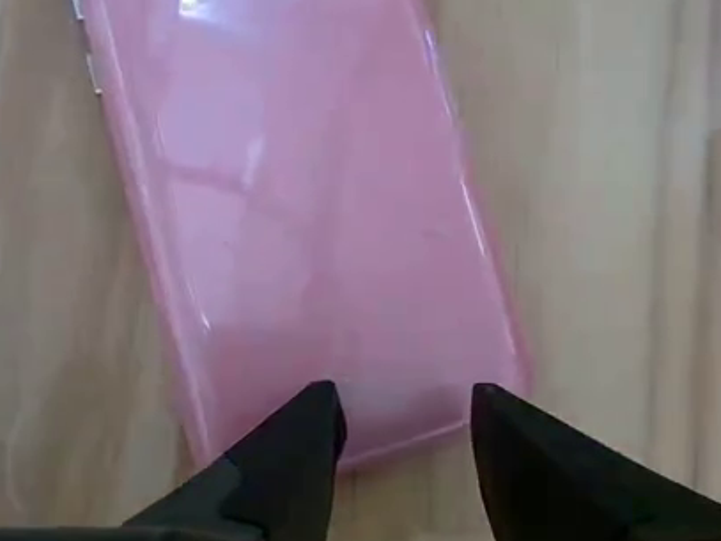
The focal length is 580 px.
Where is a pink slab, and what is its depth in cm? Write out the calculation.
Location: (319, 252)
Edge pixels: (143, 244), (462, 167)
Apparent size = √((462 - 143)² + (244 - 167)²) = 328 px
Real size ≈ 6.4 cm
Depth = focal length · real size / apparent size = 580 · 6.4 / 328 = 11.3 cm
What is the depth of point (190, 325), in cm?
10.4
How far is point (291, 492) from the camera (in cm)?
6.8
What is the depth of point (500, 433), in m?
0.089
